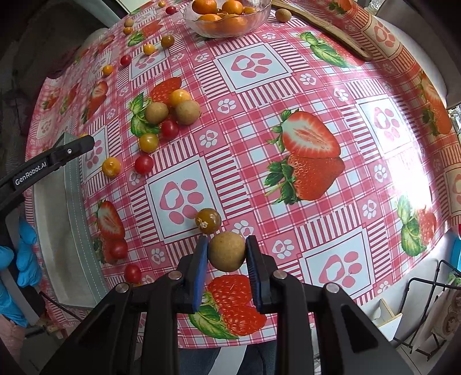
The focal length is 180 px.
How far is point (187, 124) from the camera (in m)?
0.169
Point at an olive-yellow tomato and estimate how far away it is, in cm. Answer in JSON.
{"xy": [208, 220], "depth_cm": 14.8}
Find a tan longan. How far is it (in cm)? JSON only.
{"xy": [226, 251], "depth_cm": 10.7}
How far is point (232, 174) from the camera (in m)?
0.163
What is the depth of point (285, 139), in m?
0.154
